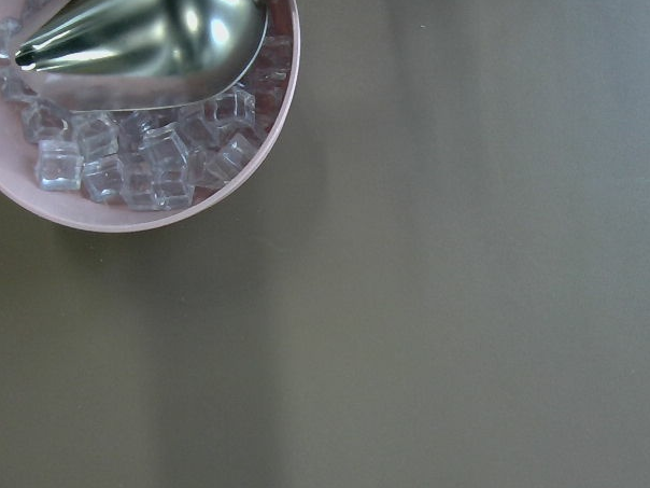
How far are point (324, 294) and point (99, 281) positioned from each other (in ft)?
0.55

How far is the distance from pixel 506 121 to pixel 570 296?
5.20 inches

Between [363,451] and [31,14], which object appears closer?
[31,14]

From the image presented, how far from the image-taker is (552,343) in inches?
13.77

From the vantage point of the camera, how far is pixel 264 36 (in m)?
0.27

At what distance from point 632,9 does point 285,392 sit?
368mm

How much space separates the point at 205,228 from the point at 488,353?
0.22 metres

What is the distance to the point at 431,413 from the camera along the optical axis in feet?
1.16

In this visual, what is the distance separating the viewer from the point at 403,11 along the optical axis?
35.8 centimetres

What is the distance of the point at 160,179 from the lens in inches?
12.32

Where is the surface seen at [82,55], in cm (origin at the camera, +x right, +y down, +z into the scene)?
(-13.0, -10.1, 26.8)

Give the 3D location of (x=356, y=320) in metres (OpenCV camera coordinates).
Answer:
(0.023, 0.055, 0.357)

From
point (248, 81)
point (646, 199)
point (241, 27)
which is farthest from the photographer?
point (646, 199)

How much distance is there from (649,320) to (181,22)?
0.36 meters

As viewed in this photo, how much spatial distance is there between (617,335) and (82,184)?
0.37 metres

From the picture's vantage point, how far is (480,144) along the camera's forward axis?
35.4 centimetres

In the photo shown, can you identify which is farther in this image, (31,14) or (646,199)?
(646,199)

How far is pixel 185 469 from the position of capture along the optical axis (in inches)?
14.26

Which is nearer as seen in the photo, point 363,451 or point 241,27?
point 241,27

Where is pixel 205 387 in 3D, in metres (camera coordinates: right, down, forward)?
(-0.087, 0.104, 0.362)

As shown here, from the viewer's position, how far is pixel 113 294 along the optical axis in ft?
1.20

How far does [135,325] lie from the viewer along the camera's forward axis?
0.36 meters

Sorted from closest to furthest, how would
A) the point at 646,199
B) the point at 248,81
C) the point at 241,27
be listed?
the point at 241,27 → the point at 248,81 → the point at 646,199
